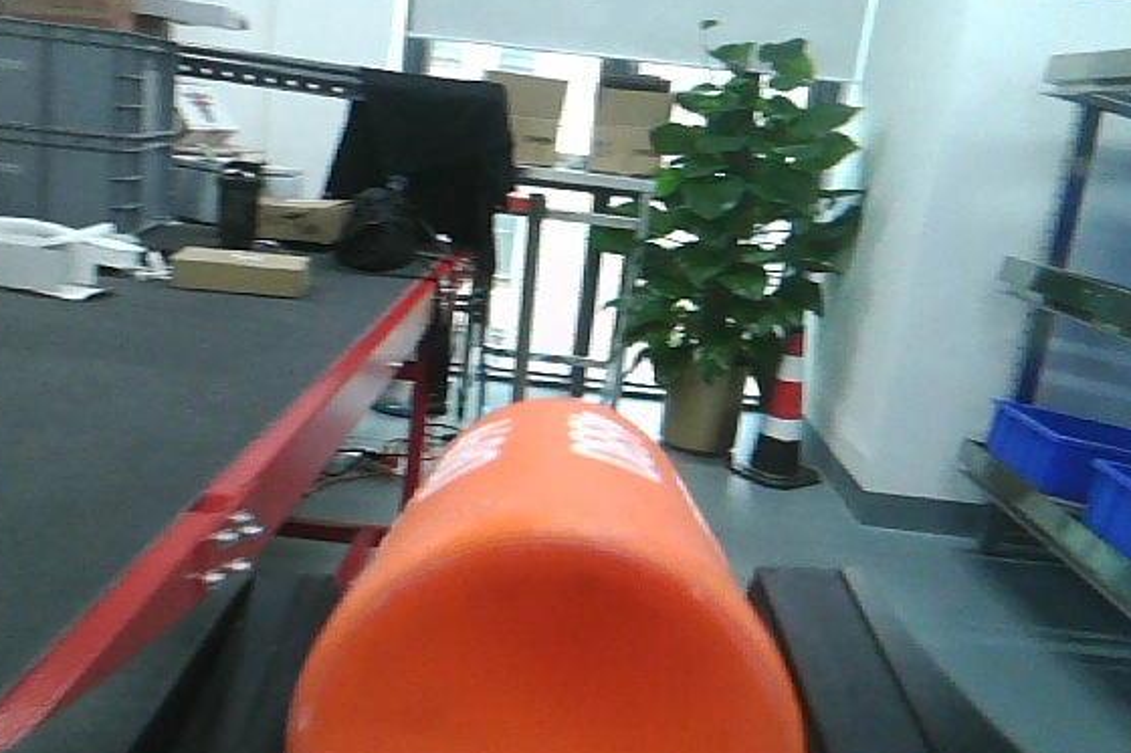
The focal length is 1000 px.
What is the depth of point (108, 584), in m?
0.657
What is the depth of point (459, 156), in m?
2.659
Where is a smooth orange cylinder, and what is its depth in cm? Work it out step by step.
Position in the image: (544, 693)
Edges: (318, 639), (768, 639)
Apparent span = 768 − 318 = 450 px
True span ≈ 3.9 cm
Distance = focal length × true span / apparent span = 1000 × 3.9 / 450 = 8.7 cm
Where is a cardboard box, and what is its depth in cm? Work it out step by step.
Position in the image: (209, 269)
Edges: (173, 266), (308, 277)
Apparent span = √((308 − 173)² + (277 − 266)²) = 135 px
True span ≈ 24.3 cm
Distance = focal length × true span / apparent span = 1000 × 24.3 / 135 = 180.0 cm
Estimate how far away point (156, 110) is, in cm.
229.4
